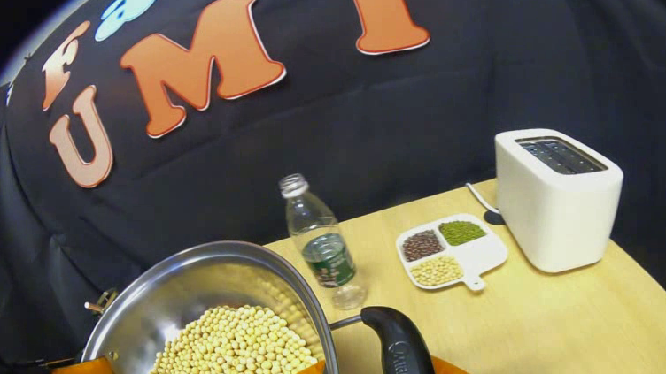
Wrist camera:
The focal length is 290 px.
- Can you tell me which is farther away, the divided bean dish @ [452, 249] or point [155, 213]?
= point [155, 213]
- Relative to point [395, 338], how far back does the white toaster @ [558, 196] sit (centimeters)?
= 14.3
- Tell me how far into the scene point [212, 239] sits, measured from the camera. (in centimeters)
= 72.9
- Which of these is closer to the viewer: point [282, 86] or the pot @ [181, 289]?
= pot @ [181, 289]
